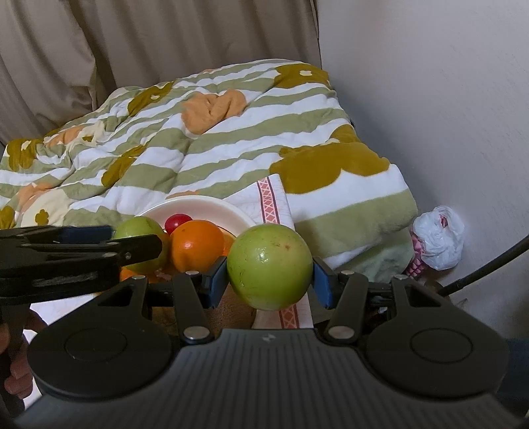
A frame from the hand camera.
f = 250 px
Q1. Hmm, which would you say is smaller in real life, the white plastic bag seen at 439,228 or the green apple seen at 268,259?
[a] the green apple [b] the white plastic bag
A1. a

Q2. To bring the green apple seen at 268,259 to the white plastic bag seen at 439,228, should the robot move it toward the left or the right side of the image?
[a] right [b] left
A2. a

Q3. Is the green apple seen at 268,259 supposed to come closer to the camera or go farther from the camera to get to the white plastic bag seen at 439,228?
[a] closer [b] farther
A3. b

